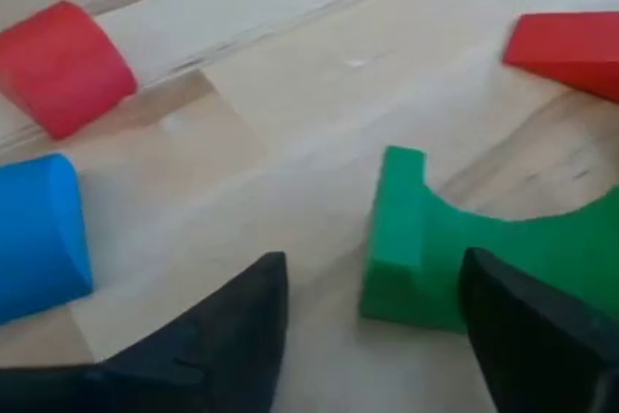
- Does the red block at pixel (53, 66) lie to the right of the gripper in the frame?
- no
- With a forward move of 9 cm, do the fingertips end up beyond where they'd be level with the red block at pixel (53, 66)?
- yes
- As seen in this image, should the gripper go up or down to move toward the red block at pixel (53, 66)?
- up
